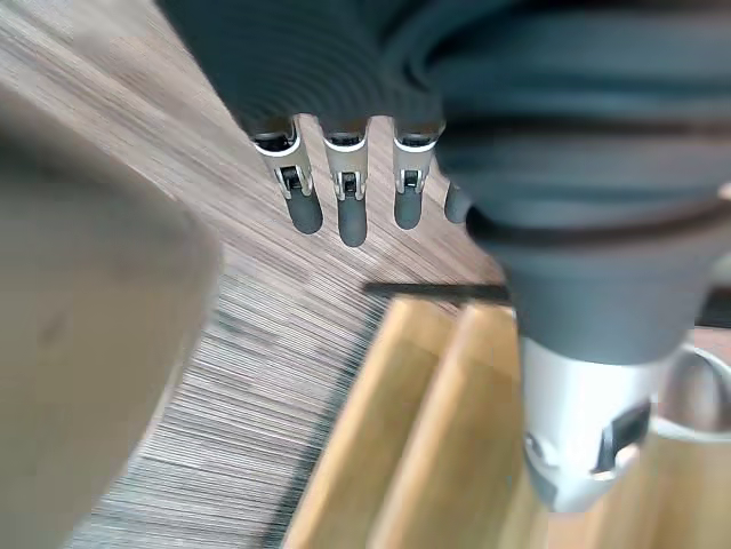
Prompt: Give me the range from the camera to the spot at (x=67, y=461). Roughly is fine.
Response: 183 mm

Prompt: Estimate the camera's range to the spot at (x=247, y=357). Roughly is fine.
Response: 574 mm

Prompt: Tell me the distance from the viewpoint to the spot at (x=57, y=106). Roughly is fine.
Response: 432 mm

